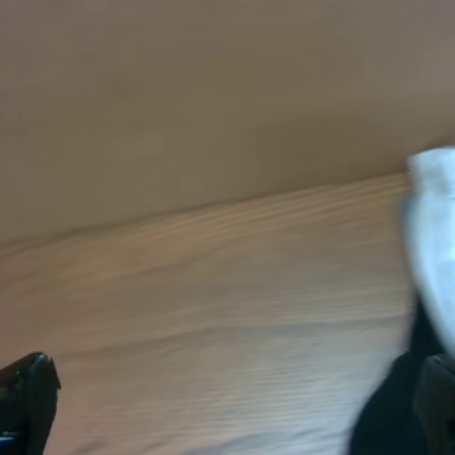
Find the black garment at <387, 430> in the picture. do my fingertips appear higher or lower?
Higher.
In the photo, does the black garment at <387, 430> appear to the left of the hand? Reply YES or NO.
NO.
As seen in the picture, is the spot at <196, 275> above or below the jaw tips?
Above.
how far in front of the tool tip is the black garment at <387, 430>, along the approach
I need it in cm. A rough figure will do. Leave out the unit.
15
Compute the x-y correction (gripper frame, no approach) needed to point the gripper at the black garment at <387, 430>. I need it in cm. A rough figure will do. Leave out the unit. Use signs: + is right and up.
(12, -20)
